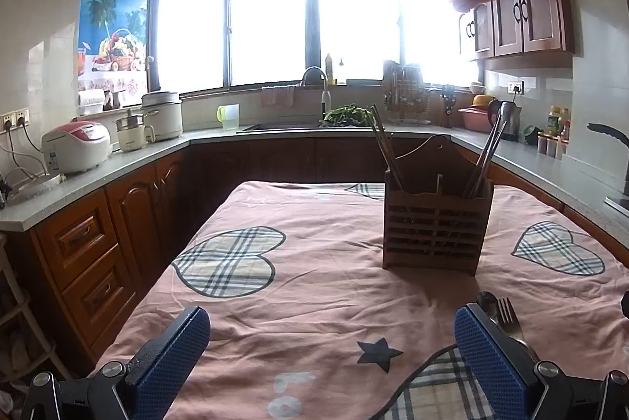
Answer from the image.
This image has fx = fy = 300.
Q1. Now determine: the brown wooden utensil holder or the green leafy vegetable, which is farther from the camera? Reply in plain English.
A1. For the brown wooden utensil holder versus the green leafy vegetable, the deeper object is the green leafy vegetable.

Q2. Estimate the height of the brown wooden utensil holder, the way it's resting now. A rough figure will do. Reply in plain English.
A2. The brown wooden utensil holder stands 10 cm high.

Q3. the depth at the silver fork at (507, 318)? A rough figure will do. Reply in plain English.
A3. The estimated depth of the silver fork at (507, 318) from the camera is 30 cm.

